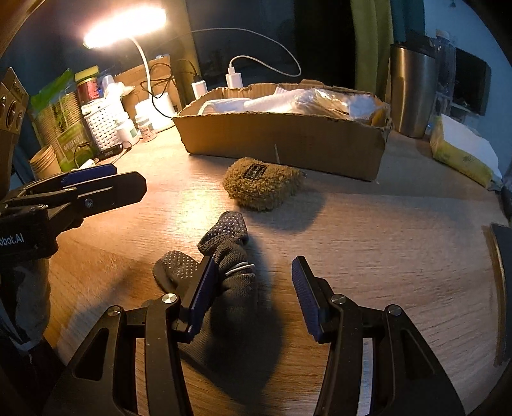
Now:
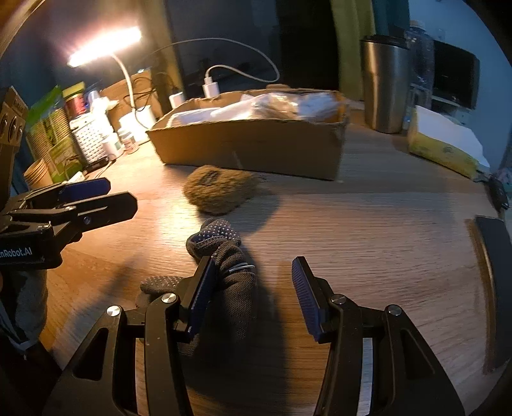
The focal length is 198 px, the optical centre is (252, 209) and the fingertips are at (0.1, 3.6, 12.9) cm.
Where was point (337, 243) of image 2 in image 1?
[381, 243]
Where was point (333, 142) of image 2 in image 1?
[379, 145]
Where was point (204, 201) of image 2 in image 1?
[250, 195]
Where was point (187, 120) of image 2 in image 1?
[221, 108]
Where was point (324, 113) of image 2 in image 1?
[370, 115]
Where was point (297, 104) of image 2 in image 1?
[346, 104]
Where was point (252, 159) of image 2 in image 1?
[292, 154]
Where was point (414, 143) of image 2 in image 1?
[438, 150]
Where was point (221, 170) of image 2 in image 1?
[265, 164]
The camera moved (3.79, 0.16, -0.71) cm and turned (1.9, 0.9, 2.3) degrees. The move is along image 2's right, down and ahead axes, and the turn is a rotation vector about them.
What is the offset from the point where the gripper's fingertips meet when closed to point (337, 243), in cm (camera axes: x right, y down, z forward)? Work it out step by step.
Match in image 1: (381, 243)
Lens distortion: too large to triangulate
Depth by eye ~ 14.3 cm
Right of the camera ~ 6.6 cm
Down from the camera ~ 2.7 cm
From the fingertips = (right, down, depth) - fingertips = (6.6, 2.7, 14.3) - (0.1, 3.6, 12.9) = (6.5, -0.9, 1.4) cm
Between the fingers? no
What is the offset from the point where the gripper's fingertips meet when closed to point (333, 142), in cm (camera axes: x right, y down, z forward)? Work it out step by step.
Match in image 1: (379, 145)
Lens distortion: too large to triangulate
Depth by eye ~ 15.6 cm
Right of the camera ~ 7.1 cm
Down from the camera ~ -5.9 cm
From the fingertips = (right, down, depth) - fingertips = (7.1, -5.9, 15.6) - (0.1, 3.6, 12.9) = (7.0, -9.5, 2.7) cm
Between the fingers? no
